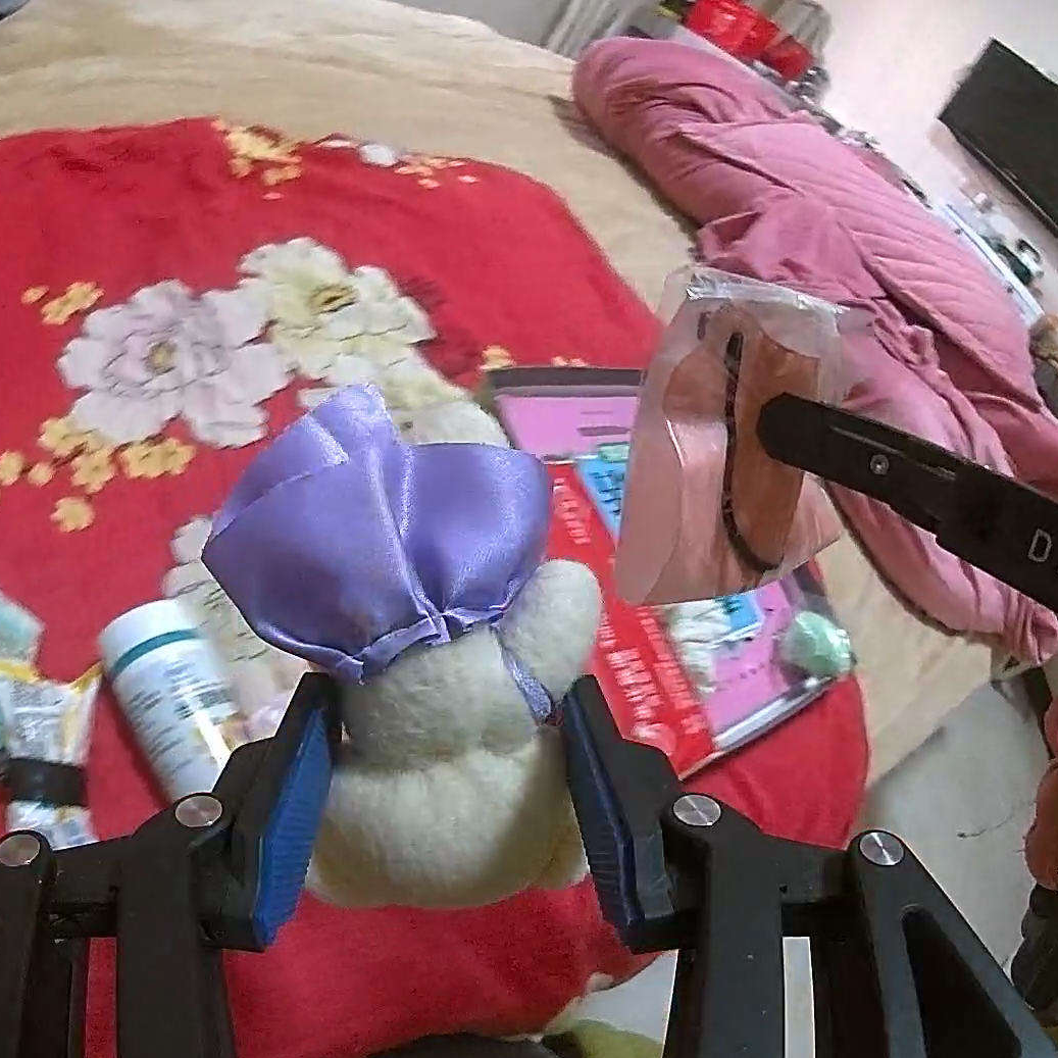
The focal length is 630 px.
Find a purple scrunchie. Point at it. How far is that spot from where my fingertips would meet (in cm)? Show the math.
Where the fingertips would meet: at (454, 690), depth: about 13.1 cm
Purple scrunchie: at (355, 544), depth: about 9.7 cm
Forward = object depth - fingertip depth = 9.7 - 13.1 = -3.4 cm
Right of the fingertips: about -1.5 cm
Down from the fingertips: about -3.2 cm
Distance = sqrt(forward^2 + right^2 + down^2) = sqrt((-3.4)^2 + (-1.5)^2 + (-3.2)^2) = 4.9 cm
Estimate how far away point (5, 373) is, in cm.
32.9
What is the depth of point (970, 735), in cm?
127.9
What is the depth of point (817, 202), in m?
0.74
